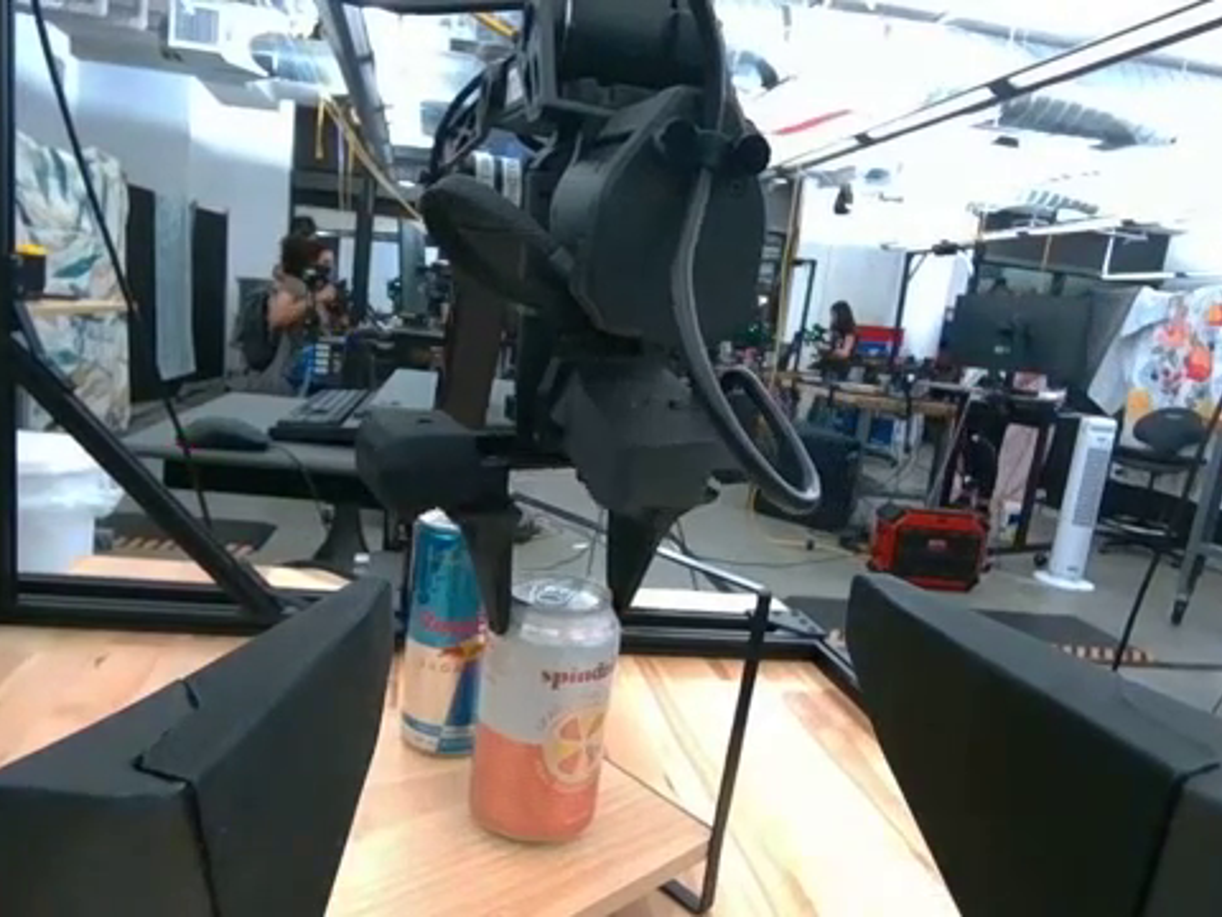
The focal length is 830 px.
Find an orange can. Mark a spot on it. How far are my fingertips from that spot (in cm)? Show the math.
Where the fingertips would meet: pixel (631, 605), depth ~ 10.9 cm
Orange can: pixel (553, 653), depth ~ 37.8 cm
Ahead = object depth - fingertip depth = 37.8 - 10.9 = 26.9 cm
Right of the fingertips ~ -0.9 cm
Down from the fingertips ~ 6.8 cm
Straight-line distance = sqrt(ahead**2 + right**2 + down**2) = sqrt(26.9**2 + (-0.9)**2 + 6.8**2) = 27.8 cm
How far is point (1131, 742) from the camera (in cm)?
6.2
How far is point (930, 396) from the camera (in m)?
4.676
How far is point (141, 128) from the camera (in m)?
4.813
